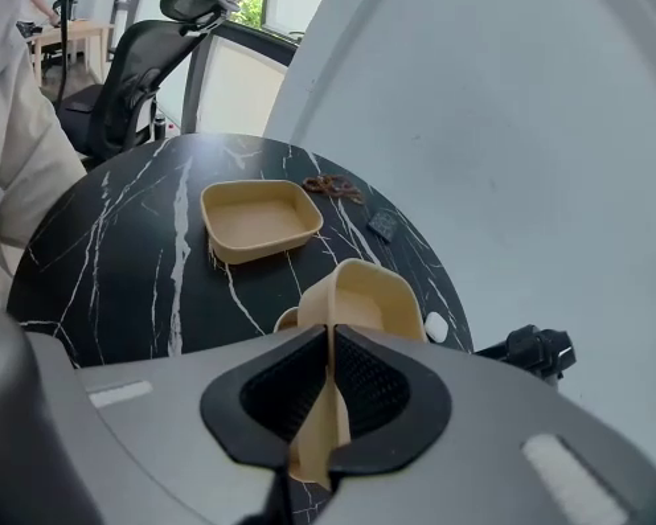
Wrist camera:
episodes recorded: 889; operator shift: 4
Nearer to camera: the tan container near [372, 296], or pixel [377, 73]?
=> The tan container near [372, 296]
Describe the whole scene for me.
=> A gripper reaches over a round black table with white marble-like veins, where tan containers and a few small items are set out. A person in light-coloured clothing stands at the left, near a black office chair. A plain pale wall fills the right side, and a window shows some greenery at the top.
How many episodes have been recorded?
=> 889 episodes have been recorded.
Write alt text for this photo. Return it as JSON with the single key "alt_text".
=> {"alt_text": "Wrist-camera view of a gripper with black fingers above a round black table with white veins, with tan containers and an office chair behind."}
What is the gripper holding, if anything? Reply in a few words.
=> A tan container
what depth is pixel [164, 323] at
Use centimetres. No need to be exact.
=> 18 centimeters
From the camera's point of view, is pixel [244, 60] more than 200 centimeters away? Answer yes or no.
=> No
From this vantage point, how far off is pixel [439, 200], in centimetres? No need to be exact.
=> 48 centimeters
